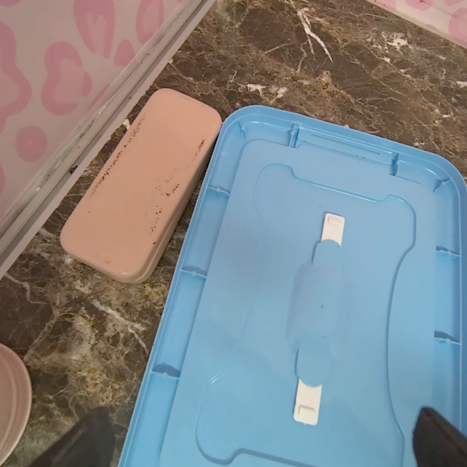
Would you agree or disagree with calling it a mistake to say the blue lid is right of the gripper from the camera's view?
Disagree
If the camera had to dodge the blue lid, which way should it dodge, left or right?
Left
